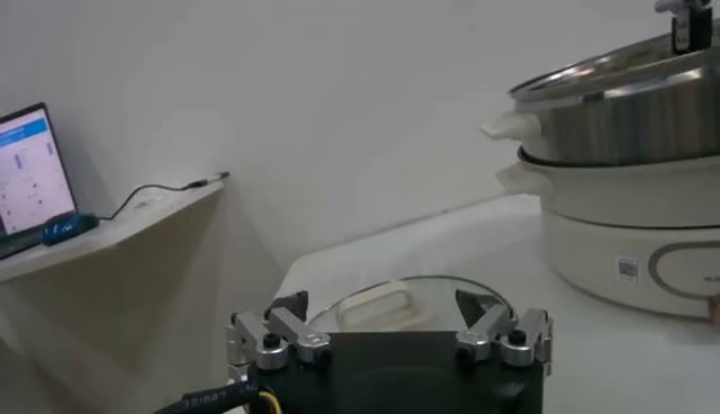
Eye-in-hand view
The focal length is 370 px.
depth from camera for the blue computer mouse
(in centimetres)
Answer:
54.6 cm
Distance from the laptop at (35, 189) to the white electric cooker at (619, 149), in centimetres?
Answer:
98.6 cm
